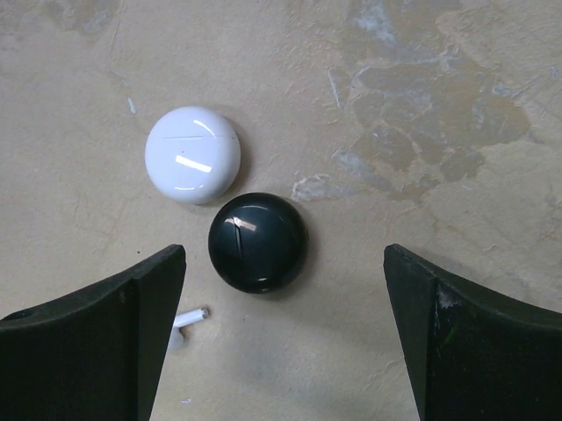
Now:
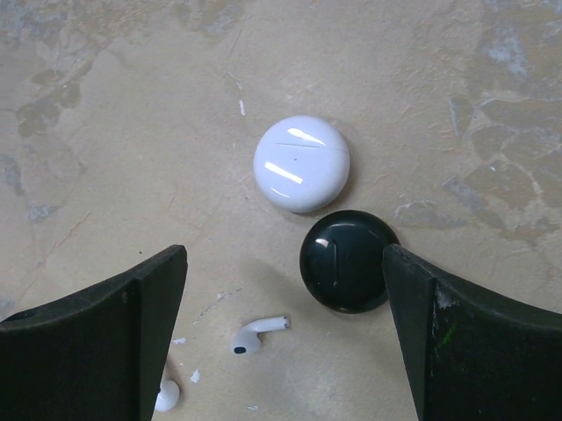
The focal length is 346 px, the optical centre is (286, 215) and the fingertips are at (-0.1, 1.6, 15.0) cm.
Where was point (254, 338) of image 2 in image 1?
[176, 334]
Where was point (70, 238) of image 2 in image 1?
out of view
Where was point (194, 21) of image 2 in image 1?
[68, 19]
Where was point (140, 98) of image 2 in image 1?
[24, 108]
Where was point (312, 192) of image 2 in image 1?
[208, 181]
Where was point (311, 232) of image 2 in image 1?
[215, 221]
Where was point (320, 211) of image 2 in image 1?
[221, 199]
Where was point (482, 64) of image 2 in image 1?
[354, 34]
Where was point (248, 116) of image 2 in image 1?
[139, 113]
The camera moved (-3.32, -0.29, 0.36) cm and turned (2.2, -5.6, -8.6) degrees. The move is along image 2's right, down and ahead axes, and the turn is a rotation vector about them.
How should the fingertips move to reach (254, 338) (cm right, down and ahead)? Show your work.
Same point in image 1: (176, 334)
Lens distortion: small
Corrected for the turn = (176, 334) rotated by (-2.2, 5.6, 8.6) degrees = (194, 330)
Disparity in x = 194 - 254 = -60 px
Pixels from centre = 194 - 286 = -92 px
Depth = (focal length × move right - pixels from centre × move ahead) / disparity = (346 × (-3.32) - (-92) × 0.36) / (-60) = (-1148.72 - (-33.12)) / (-60) = -1115.6 / (-60) = 18.6 cm
Right of the camera = (x - centre x) × depth / focal length = (254 - 286) × 18.6 / 346 = -1.7 cm
Down from the camera = (y - centre y) × depth / focal length = (338 - 215) × 18.6 / 346 = 6.6 cm
From the fingertips = (right, down, depth) - fingertips = (-1.7, 6.6, 18.6) - (-0.1, 1.6, 15.0) = (-1.6, 5.0, 3.6) cm
Between the fingers? no
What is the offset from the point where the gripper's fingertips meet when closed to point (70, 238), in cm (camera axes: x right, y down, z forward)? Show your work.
Same point in image 1: out of view, so can't triangulate
Estimated depth ≈ 22.5 cm
Right of the camera ≈ -14.2 cm
Down from the camera ≈ 1.5 cm
From the fingertips = (right, down, depth) - fingertips = (-14.2, 1.5, 22.5) - (-0.1, 1.6, 15.0) = (-14.1, -0.1, 7.5) cm
Between the fingers? no
